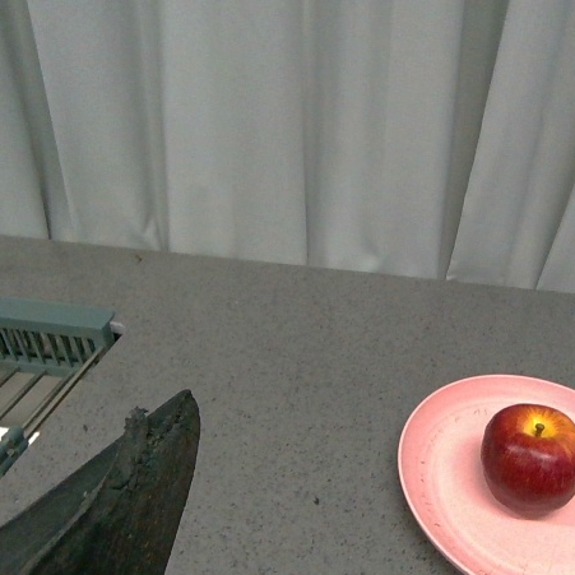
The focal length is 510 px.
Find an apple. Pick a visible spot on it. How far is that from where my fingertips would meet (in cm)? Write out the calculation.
Where the fingertips would meet: at (410, 406), depth ≈ 10.2 cm
Apple: at (533, 453), depth ≈ 36.7 cm
Forward = object depth - fingertip depth = 36.7 - 10.2 = 26.5 cm
Right of the fingertips ≈ 11.6 cm
Down from the fingertips ≈ 8.3 cm
Straight-line distance = √(forward² + right² + down²) = √(26.5² + 11.6² + 8.3²) = 30.1 cm
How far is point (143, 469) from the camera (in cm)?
7.6
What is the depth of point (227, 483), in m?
0.42
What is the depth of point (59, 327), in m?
0.60
